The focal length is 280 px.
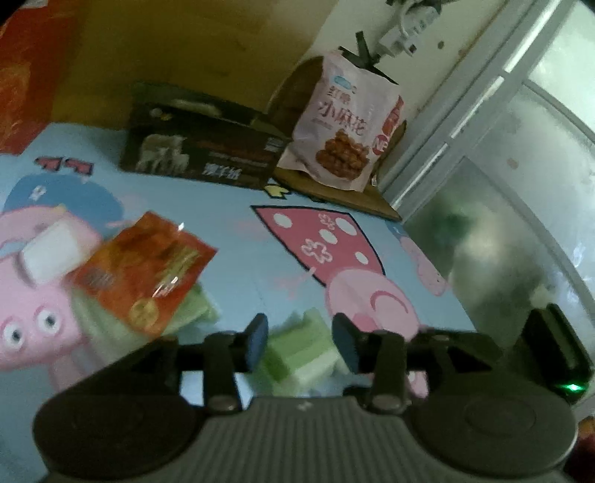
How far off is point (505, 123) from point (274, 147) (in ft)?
1.874

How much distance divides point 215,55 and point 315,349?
40.4cm

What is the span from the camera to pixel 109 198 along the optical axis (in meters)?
0.209

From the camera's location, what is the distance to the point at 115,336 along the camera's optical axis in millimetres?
126

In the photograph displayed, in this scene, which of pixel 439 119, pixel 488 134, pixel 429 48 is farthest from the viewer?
pixel 439 119

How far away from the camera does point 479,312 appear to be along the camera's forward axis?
55.9 cm

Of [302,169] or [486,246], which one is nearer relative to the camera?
[302,169]

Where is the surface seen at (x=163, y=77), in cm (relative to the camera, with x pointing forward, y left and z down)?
(29.9, 20.3, -25.5)

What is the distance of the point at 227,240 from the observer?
26.4 cm

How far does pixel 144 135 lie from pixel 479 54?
2.611 feet

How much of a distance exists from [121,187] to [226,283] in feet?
0.490

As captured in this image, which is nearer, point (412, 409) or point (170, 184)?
point (412, 409)

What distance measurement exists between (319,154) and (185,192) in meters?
0.264

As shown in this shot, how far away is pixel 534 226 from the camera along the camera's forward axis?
0.454 meters

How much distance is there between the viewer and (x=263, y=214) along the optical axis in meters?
0.330

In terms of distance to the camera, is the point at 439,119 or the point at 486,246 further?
the point at 439,119

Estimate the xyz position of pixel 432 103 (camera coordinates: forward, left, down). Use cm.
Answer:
(59.8, -33.9, -40.1)

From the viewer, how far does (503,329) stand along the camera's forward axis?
1.668 feet

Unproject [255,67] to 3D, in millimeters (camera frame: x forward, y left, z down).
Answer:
(357, 77, -294)

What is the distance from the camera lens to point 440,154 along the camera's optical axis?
64.9cm

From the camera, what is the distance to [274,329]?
21.9 centimetres

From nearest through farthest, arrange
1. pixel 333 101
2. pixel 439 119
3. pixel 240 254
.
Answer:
pixel 240 254 → pixel 333 101 → pixel 439 119

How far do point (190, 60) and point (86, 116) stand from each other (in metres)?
0.171
